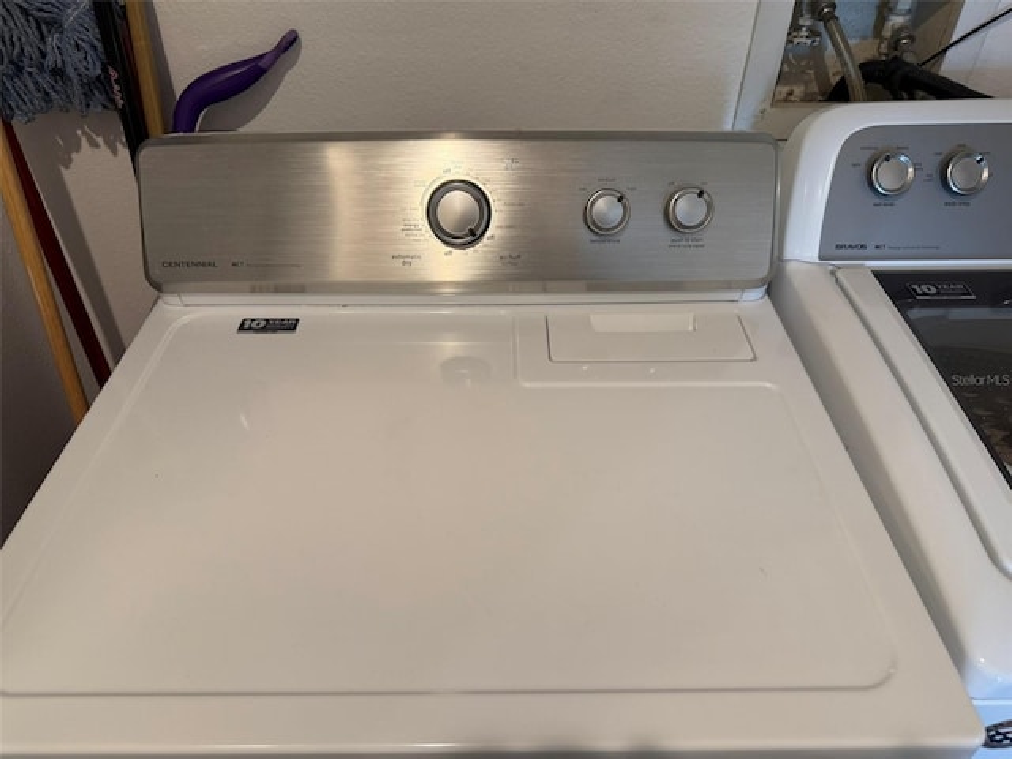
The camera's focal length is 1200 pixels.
### Tell me how wide the purple plastic handle at <225, 84> is.
[1] 0.04m [2] 0.09m [3] 0.19m [4] 0.02m
[1]

### I need the length of the stainless steel control panel at <457, 214>.
[1] 0.42m [2] 0.66m
[2]

### How wide is the round dial at <459, 214>, so I know how far to open the claw?
[1] 0.02m [2] 0.07m [3] 0.04m
[2]

### How far from the camera would you say the purple plastic handle at <225, 84> is?
[1] 5.66m [2] 11.26m [3] 1.43m [4] 2.85m
[3]

### Need depth of the round dial at <459, 214> from the camera.
[1] 0.65m [2] 1.25m
[2]

